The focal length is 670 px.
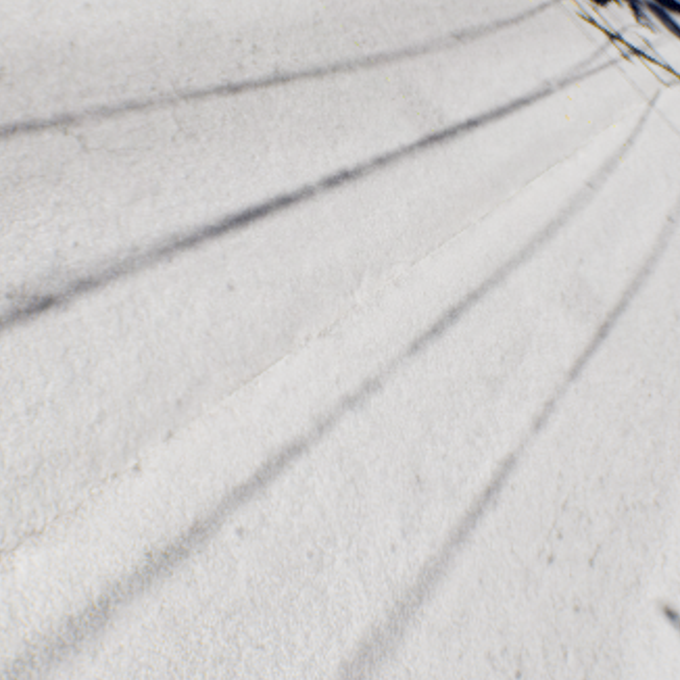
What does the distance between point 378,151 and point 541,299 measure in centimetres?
217

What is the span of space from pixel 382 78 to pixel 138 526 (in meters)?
5.28

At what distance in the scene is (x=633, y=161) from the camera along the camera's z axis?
9621 millimetres

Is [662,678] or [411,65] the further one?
[411,65]

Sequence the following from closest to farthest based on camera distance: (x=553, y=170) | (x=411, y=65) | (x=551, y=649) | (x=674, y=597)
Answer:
(x=551, y=649) → (x=674, y=597) → (x=411, y=65) → (x=553, y=170)

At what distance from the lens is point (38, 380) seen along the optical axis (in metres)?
3.70

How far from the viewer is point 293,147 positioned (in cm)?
565

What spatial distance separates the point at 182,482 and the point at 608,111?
930 cm

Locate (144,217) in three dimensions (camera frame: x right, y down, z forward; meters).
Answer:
(-1.30, -0.85, 4.51)

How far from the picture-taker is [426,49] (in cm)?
788

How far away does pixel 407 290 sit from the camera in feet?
18.2

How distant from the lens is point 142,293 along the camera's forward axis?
425 cm

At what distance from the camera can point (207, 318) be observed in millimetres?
4408

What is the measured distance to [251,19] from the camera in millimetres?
6242

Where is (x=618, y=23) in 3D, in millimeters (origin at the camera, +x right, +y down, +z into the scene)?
(6058, -6859, 13213)

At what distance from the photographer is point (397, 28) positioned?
7751 mm

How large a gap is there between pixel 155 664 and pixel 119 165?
300cm

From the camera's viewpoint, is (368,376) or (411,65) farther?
(411,65)

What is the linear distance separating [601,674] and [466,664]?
1161 mm

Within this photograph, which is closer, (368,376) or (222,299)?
(222,299)

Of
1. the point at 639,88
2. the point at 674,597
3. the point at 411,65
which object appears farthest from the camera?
the point at 639,88

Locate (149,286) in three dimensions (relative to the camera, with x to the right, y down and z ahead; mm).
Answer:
(-1188, -364, 4289)

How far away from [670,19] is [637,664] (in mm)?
16974
